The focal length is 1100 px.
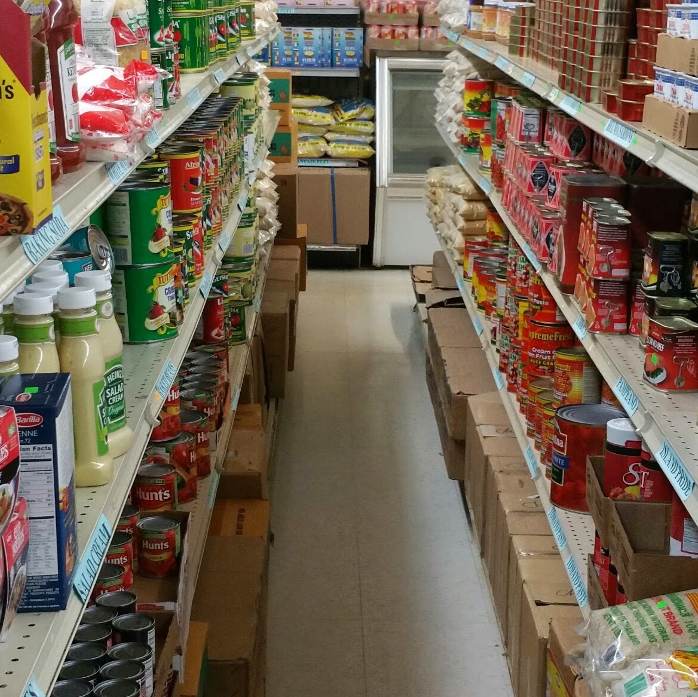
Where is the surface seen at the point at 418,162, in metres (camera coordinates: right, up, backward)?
(0.48, 1.30, -7.63)

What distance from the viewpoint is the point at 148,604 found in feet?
6.91

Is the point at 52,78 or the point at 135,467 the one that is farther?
the point at 135,467

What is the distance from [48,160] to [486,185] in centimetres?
318

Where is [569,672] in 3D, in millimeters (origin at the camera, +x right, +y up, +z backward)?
(429, -631, -2126)

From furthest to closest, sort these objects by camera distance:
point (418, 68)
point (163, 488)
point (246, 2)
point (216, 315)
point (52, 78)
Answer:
point (418, 68), point (246, 2), point (216, 315), point (163, 488), point (52, 78)

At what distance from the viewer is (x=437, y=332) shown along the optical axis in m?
4.72

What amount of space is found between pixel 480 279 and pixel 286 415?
1.26 m

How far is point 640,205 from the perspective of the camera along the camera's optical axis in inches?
97.5

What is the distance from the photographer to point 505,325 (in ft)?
12.0

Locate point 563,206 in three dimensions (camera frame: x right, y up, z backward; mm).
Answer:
(526, 348, -2688)

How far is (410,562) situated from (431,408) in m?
1.55

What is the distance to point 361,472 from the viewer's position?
446 centimetres

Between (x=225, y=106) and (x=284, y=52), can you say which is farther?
(x=284, y=52)

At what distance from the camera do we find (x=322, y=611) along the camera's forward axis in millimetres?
3386

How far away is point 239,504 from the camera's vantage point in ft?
10.5

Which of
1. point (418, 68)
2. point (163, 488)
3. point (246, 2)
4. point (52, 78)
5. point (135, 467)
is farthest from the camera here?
point (418, 68)

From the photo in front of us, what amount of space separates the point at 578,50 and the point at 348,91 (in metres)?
5.61

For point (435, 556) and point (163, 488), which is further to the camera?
point (435, 556)

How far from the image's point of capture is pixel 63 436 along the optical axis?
1.26 meters

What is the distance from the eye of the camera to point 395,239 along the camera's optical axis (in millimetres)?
7608

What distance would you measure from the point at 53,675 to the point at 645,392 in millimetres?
1242

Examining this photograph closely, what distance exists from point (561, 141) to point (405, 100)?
452cm
